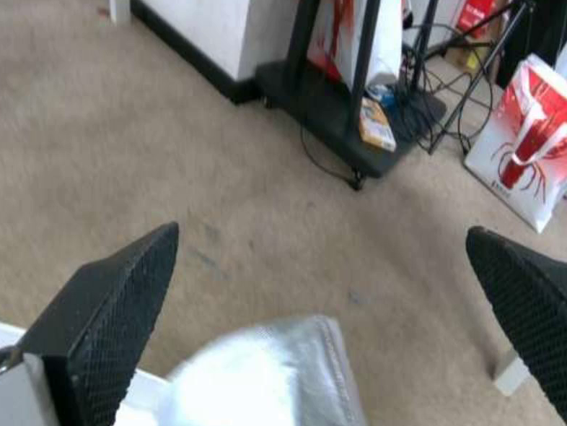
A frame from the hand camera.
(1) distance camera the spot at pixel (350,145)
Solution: Around 88.3 centimetres.
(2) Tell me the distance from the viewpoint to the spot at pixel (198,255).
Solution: Around 61.3 centimetres.
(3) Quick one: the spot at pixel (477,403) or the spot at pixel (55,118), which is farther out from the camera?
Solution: The spot at pixel (55,118).
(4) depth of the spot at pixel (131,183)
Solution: Around 67.2 centimetres.
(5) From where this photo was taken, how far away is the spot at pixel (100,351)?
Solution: Around 7.4 centimetres.
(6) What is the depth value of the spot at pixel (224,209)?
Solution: Around 71.0 centimetres.
